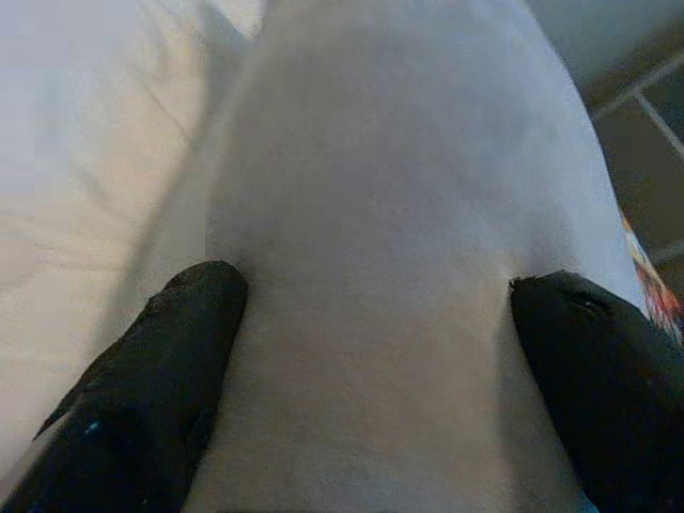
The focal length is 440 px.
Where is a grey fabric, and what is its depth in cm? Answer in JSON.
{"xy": [409, 159], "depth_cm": 10.2}
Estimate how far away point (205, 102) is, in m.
0.280
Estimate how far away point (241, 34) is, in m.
0.341
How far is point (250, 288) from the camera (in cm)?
9.6
